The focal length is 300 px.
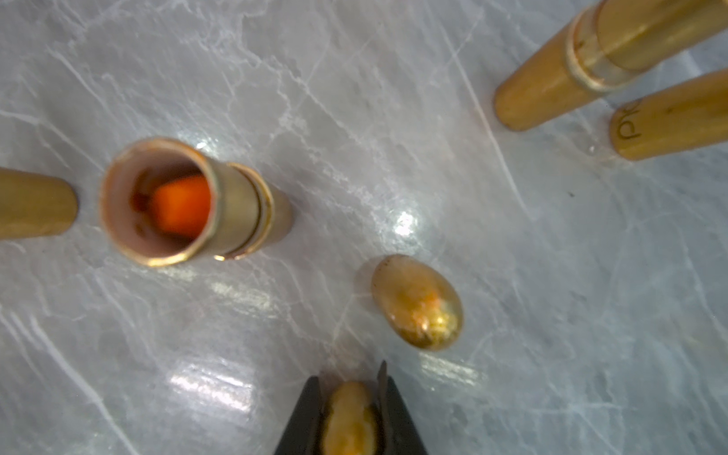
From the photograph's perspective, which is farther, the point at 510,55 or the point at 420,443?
the point at 510,55

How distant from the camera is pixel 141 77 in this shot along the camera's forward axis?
9.3cm

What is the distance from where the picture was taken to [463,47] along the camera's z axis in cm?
10.3

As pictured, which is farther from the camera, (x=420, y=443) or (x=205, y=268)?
(x=205, y=268)

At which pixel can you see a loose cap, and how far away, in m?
(416,303), 0.067 m

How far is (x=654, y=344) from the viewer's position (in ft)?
0.361

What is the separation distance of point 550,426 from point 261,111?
0.141 meters

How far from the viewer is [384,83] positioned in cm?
10.0

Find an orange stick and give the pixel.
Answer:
(192, 202)

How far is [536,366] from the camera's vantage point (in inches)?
4.19

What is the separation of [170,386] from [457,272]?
101mm

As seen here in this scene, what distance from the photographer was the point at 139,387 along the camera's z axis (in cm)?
9.4

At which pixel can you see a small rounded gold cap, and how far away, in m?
(348, 429), 0.078 m

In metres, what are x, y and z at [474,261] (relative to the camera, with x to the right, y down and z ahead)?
(0.037, 0.011, 0.104)

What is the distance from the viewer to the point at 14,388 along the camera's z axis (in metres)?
0.091

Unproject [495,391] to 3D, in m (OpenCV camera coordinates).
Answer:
(0.045, 0.052, 0.105)

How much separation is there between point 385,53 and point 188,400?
0.125m

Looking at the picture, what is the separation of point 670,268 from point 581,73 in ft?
0.277

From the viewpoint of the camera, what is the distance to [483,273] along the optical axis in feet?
0.342
